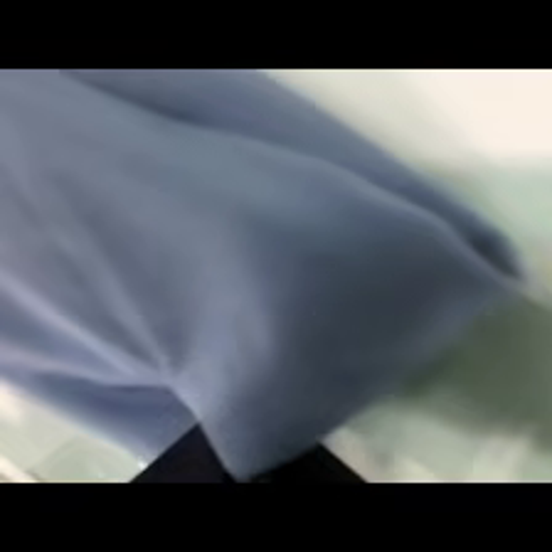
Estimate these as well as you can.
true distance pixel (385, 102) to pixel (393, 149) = 0.9cm
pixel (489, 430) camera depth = 13.3cm
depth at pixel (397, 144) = 10.9cm
